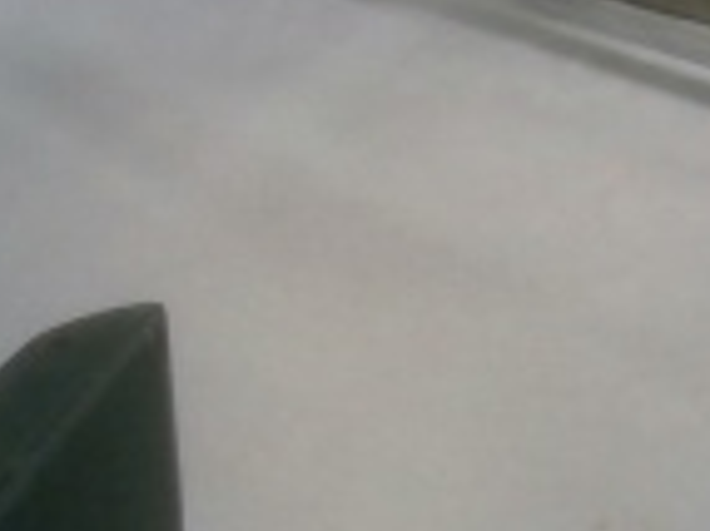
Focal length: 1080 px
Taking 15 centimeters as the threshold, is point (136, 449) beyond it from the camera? no
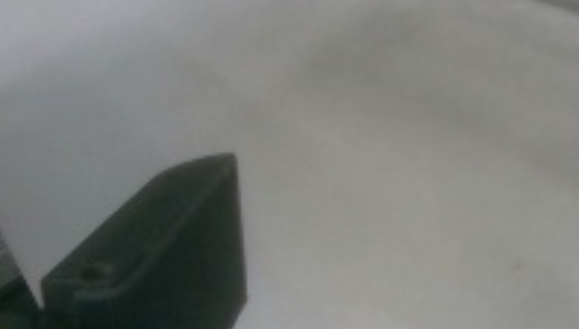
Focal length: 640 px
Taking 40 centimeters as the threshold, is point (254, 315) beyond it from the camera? no
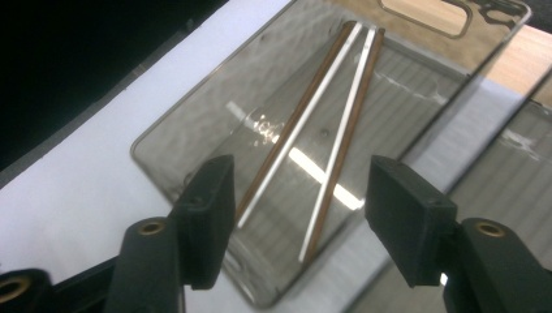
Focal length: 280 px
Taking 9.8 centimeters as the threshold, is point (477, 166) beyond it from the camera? yes
